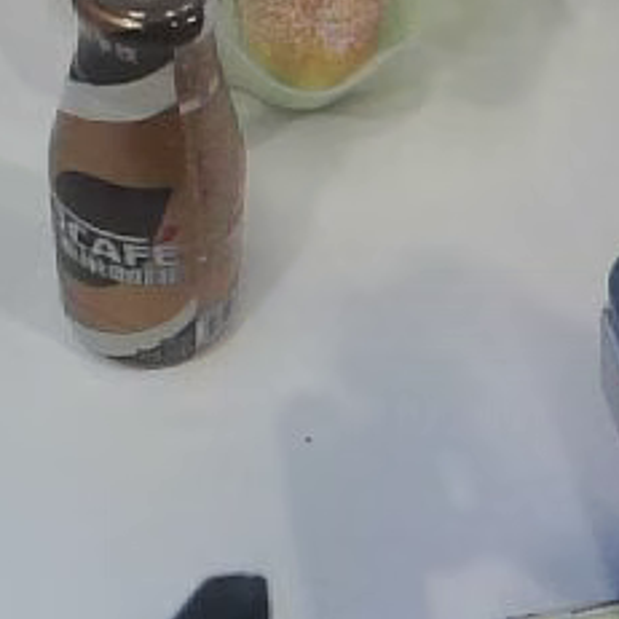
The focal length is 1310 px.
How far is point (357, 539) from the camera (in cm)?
40.8
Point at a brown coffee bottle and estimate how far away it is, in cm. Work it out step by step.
Location: (148, 178)
Opposite edges: (57, 112), (234, 112)
Size in the image = 234 - 57 = 177 px
True size ≈ 4.8 cm
Depth = focal length · true size / size in the image = 1310 · 4.8 / 177 = 35.5 cm
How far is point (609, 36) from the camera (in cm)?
57.5
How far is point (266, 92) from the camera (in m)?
0.496
